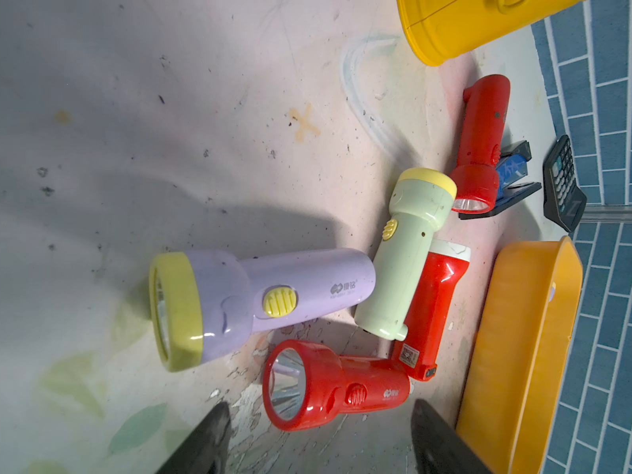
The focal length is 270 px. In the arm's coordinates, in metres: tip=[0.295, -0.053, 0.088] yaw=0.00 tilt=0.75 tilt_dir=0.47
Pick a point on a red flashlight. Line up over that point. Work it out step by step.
Red flashlight: pixel (331, 385)
Spot straight below the gripper: (236, 330)
Offset right in the picture ≈ 0.036 m
Offset up in the picture ≈ -0.025 m
Picture right, in the arm's axes = (cos(yaw), sin(yaw)) = (cos(0.00), sin(0.00)) = (1.000, 0.000)
Picture up, in the arm's axes = (-sin(yaw), cos(yaw)) = (0.000, 1.000)
Move = offset right × picture right + offset up × picture up = 0.036 × (1.000, 0.000) + (-0.025) × (0.000, 1.000) = (0.036, -0.025) m
Goal = tip + move = (0.295, -0.053) + (0.036, -0.025) = (0.331, -0.078) m
Distance to move = √(0.036² + (-0.025)²) = 0.044 m
Already lined up (within 0.02 m)? 0.044 ≥ 0.02, so no
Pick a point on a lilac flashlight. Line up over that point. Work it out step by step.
Lilac flashlight: pixel (270, 299)
Spot straight below the gripper: (236, 330)
Offset right in the picture ≈ 0.001 m
Offset up in the picture ≈ 0.027 m
Picture right, in the arm's axes = (cos(yaw), sin(yaw)) = (cos(0.00), sin(0.00)) = (1.000, 0.000)
Picture up, in the arm's axes = (-sin(yaw), cos(yaw)) = (0.000, 1.000)
Move = offset right × picture right + offset up × picture up = 0.001 × (1.000, 0.000) + 0.027 × (0.000, 1.000) = (0.001, 0.027) m
Goal = tip + move = (0.295, -0.053) + (0.001, 0.027) = (0.296, -0.026) m
Distance to move = √(0.001² + 0.027²) = 0.027 m
Already lined up (within 0.02 m)? 0.027 ≥ 0.02, so no
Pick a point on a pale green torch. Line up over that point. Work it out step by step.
Pale green torch: pixel (406, 263)
Spot straight below the gripper: (236, 330)
Offset right in the picture ≈ 0.115 m
Offset up in the picture ≈ 0.028 m
Picture right, in the arm's axes = (cos(yaw), sin(yaw)) = (cos(0.00), sin(0.00)) = (1.000, 0.000)
Picture up, in the arm's axes = (-sin(yaw), cos(yaw)) = (0.000, 1.000)
Move = offset right × picture right + offset up × picture up = 0.115 × (1.000, 0.000) + 0.028 × (0.000, 1.000) = (0.115, 0.028) m
Goal = tip + move = (0.295, -0.053) + (0.115, 0.028) = (0.410, -0.025) m
Distance to move = √(0.115² + 0.028²) = 0.118 m
Already lined up (within 0.02 m)? 0.118 ≥ 0.02, so no
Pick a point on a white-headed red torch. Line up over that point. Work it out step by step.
White-headed red torch: pixel (430, 312)
Spot straight below the gripper: (236, 330)
Offset right in the picture ≈ 0.158 m
Offset up in the picture ≈ -0.018 m, ignoring height (the point only appears above the landing spot because of the viewpoint)
Picture right, in the arm's axes = (cos(yaw), sin(yaw)) = (cos(0.00), sin(0.00)) = (1.000, 0.000)
Picture up, in the arm's axes = (-sin(yaw), cos(yaw)) = (0.000, 1.000)
Move = offset right × picture right + offset up × picture up = 0.158 × (1.000, 0.000) + (-0.018) × (0.000, 1.000) = (0.158, -0.018) m
Goal = tip + move = (0.295, -0.053) + (0.158, -0.018) = (0.453, -0.071) m
Distance to move = √(0.158² + (-0.018)²) = 0.159 m
Already lined up (within 0.02 m)? 0.159 ≥ 0.02, so no
